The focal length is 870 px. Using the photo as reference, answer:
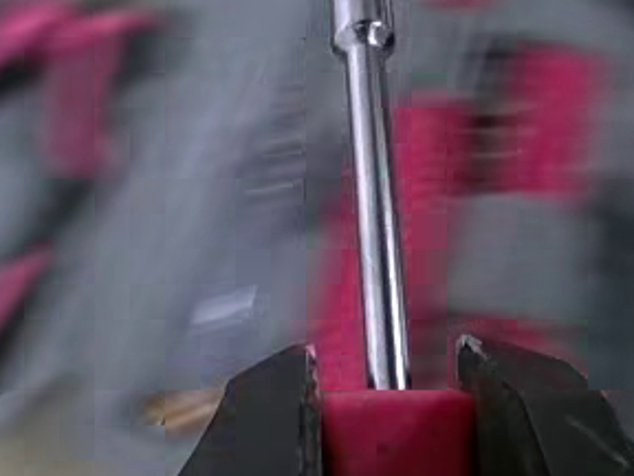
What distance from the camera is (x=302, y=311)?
17.7cm

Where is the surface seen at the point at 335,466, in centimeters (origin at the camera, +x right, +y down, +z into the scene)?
(0.2, 2.2, 8.3)

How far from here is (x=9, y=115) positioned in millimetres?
187

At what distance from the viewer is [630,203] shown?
0.650 ft

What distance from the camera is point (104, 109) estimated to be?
0.190 metres

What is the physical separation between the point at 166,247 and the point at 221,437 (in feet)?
0.340

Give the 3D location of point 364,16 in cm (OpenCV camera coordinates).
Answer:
(0.7, -3.0, 11.9)

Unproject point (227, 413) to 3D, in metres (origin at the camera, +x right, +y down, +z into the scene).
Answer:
(-0.008, 0.016, 0.080)

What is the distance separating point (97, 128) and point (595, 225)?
111mm

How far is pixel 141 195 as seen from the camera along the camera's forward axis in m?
0.181

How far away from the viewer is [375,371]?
0.319 ft

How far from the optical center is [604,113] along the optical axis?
8.16 inches

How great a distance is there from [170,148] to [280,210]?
2.7cm

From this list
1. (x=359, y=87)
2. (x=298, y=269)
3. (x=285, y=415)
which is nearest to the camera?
(x=285, y=415)

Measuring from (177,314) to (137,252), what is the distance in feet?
0.050

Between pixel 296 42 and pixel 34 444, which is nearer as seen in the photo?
pixel 34 444

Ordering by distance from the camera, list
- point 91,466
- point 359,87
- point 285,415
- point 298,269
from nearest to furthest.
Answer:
point 285,415 < point 359,87 < point 91,466 < point 298,269

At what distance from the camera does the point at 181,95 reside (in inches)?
7.67

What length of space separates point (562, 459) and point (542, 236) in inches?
4.85

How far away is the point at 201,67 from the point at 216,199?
35 millimetres

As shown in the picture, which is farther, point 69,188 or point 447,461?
point 69,188

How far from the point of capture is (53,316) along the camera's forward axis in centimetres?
16.5

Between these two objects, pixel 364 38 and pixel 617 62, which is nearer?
pixel 364 38
